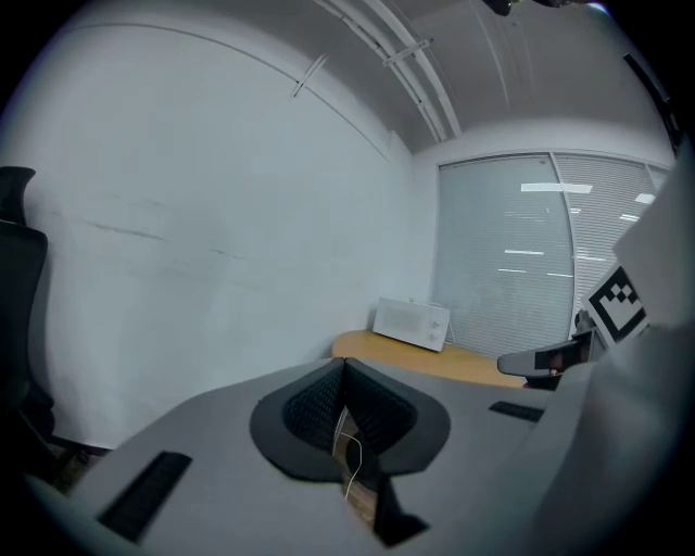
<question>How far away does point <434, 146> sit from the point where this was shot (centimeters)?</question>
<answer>122.3</answer>
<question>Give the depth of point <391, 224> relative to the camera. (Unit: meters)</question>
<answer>1.107</answer>
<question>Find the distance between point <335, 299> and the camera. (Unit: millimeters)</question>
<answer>825</answer>
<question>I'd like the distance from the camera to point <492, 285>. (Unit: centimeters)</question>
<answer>87.8</answer>
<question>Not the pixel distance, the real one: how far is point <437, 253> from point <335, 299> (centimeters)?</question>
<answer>91.4</answer>
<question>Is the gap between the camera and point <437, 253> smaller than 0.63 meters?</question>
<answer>nope</answer>
